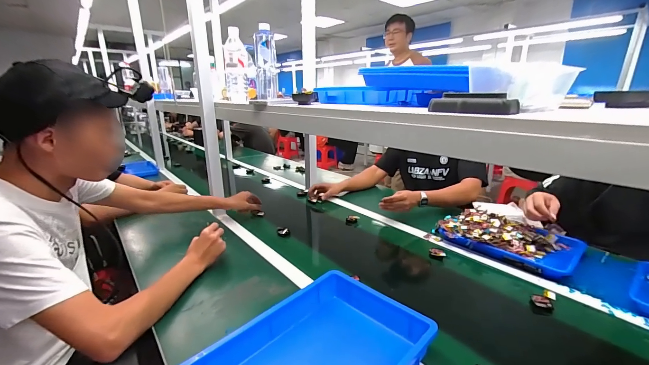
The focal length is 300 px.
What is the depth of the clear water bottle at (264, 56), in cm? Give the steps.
Edges: (262, 22), (267, 100)
Real size: about 23.8 cm
Size in pixels = sqrt((267 - 262)^2 + (100 - 22)^2) = 78 px
Depth = focal length * real size / size in pixels = 300 * 23.8 / 78 = 91.5 cm
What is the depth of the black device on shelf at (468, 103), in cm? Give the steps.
Edges: (429, 103), (519, 103)
Real size: about 12.2 cm
Size in pixels = 519 - 429 = 90 px
Depth = focal length * real size / size in pixels = 300 * 12.2 / 90 = 40.7 cm
